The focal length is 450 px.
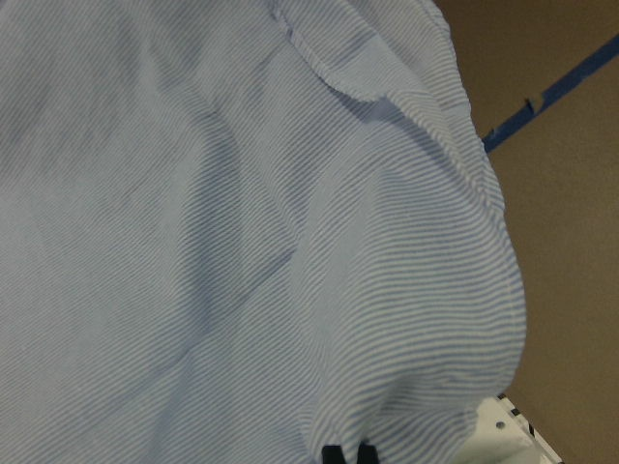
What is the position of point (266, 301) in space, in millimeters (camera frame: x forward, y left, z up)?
(231, 23, -36)

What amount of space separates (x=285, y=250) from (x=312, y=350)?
0.054m

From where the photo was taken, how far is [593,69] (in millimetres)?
268

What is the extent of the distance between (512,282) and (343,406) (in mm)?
82

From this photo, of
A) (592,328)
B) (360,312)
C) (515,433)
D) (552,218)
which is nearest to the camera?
(360,312)

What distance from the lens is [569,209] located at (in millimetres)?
294

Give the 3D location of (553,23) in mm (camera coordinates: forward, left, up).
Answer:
(265, -144, 123)

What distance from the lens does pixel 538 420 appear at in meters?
0.343

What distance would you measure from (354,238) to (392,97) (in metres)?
0.066

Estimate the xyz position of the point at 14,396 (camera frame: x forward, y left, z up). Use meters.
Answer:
(0.247, 0.164, -0.092)

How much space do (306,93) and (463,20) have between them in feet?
0.396

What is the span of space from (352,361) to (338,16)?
16.4 cm

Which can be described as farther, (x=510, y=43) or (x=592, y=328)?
(x=592, y=328)

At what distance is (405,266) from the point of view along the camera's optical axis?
17.5 centimetres

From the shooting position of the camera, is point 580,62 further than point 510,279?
Yes

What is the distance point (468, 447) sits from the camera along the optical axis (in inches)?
13.60

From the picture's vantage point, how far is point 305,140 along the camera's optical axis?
0.220 meters

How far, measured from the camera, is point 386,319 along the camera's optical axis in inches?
6.50

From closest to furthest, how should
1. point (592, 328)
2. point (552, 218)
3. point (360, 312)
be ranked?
point (360, 312)
point (552, 218)
point (592, 328)

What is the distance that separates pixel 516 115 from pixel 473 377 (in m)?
0.185

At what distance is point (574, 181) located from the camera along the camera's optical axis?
28.9 cm

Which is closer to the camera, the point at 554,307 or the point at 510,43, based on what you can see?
the point at 510,43

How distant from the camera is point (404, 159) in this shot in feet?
0.635
